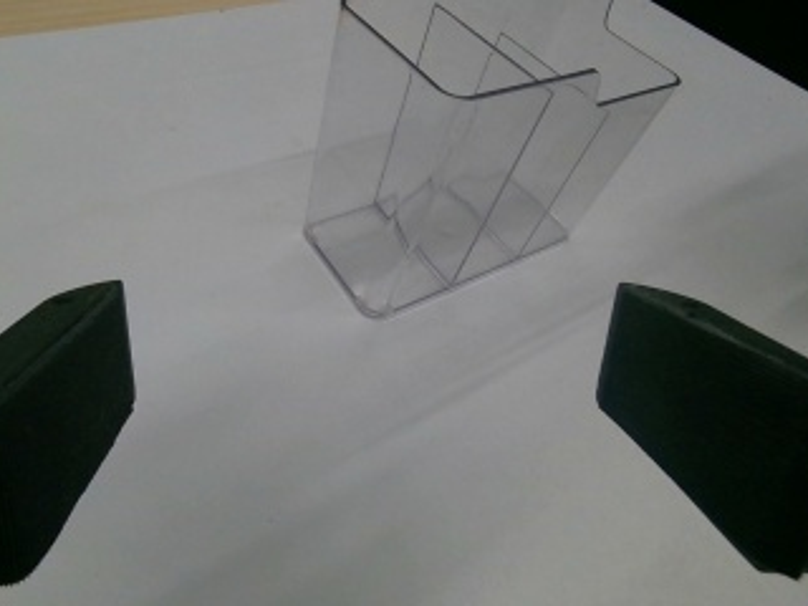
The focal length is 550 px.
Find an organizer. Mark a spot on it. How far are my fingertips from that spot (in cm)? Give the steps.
Where the fingertips would meet: pixel (379, 313), depth ≈ 11.2 cm
Organizer: pixel (481, 132), depth ≈ 16.0 cm
Ahead = object depth - fingertip depth = 16.0 - 11.2 = 4.8 cm
Right of the fingertips ≈ 3.4 cm
Down from the fingertips ≈ -5.2 cm
Total distance = sqrt(ahead^2 + right^2 + down^2) = sqrt(4.8^2 + 3.4^2 + (-5.2)^2) = 7.9 cm
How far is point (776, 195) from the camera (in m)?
0.333
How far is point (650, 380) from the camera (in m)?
0.089
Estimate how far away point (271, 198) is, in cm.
25.8
